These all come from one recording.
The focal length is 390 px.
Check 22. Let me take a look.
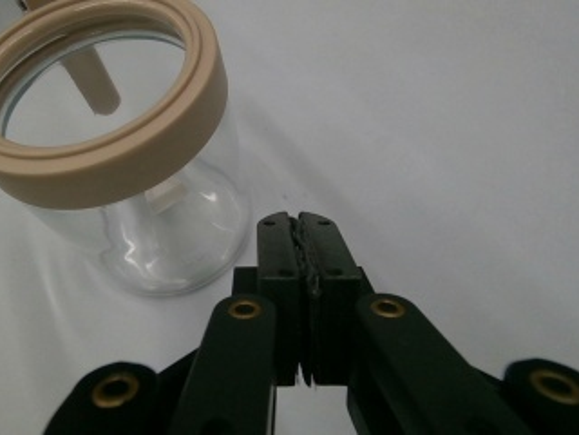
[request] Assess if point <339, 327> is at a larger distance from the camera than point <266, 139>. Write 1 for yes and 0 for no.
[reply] 0
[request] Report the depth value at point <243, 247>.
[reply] 7.2 in
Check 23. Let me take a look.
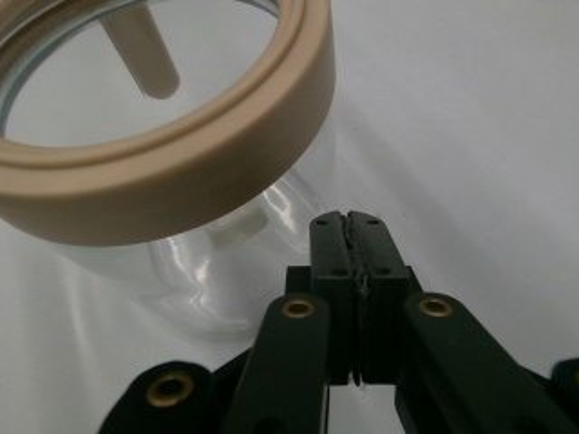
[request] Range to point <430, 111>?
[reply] 6.9 in
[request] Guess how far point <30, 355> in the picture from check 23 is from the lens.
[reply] 5.6 in
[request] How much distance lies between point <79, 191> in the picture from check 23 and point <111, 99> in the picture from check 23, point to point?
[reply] 6.2 in
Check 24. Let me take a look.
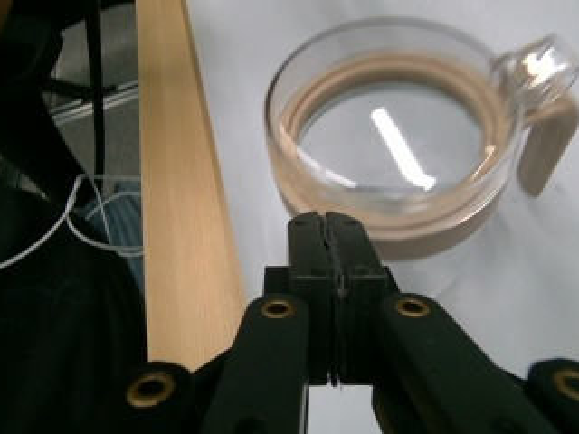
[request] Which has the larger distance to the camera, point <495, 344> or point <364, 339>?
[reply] point <495, 344>
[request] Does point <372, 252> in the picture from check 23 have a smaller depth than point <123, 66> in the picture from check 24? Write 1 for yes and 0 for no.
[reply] 1
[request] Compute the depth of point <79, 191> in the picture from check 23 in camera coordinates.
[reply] 2.6 in
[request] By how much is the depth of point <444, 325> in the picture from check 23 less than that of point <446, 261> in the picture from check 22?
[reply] 4.5 in
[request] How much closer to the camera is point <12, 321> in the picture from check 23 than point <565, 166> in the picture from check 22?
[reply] 1.9 in
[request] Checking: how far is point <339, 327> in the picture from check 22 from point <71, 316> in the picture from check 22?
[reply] 5.6 in
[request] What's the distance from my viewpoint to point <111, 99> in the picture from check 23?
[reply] 8.0 in
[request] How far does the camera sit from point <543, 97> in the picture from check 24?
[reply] 4.7 in
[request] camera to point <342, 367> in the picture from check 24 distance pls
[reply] 3.1 in
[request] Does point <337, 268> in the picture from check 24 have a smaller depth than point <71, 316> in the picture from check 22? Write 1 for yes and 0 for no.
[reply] 1
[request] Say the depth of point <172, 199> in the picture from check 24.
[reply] 10.0 in
